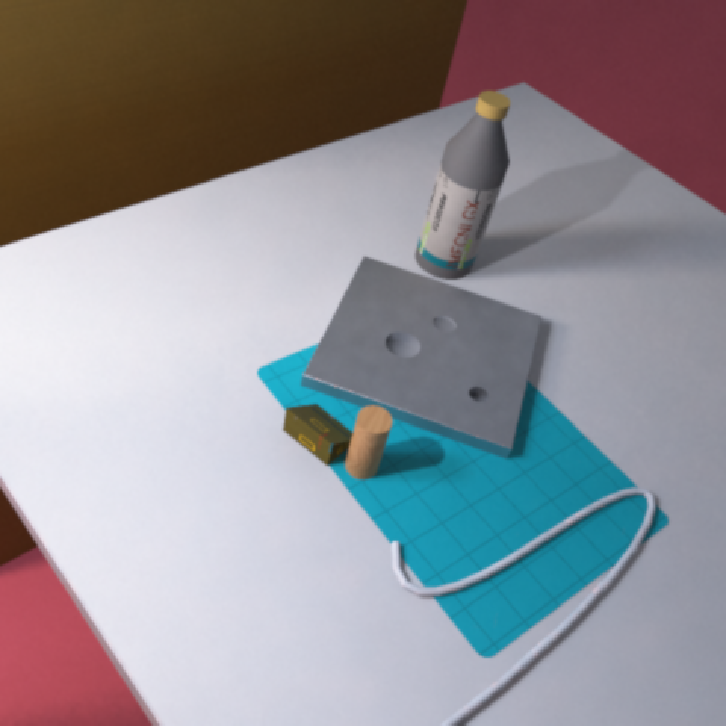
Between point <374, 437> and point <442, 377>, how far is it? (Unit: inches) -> 5.6 in
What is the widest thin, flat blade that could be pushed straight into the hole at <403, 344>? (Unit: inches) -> 1.4 in
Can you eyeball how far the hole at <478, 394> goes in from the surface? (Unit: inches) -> 0.5 in
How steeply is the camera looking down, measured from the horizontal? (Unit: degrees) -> 46°
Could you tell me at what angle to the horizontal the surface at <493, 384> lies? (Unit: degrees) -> 1°
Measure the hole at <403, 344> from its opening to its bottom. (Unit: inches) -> 0.4 in
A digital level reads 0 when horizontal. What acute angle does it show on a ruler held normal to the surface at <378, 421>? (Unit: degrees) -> 90°
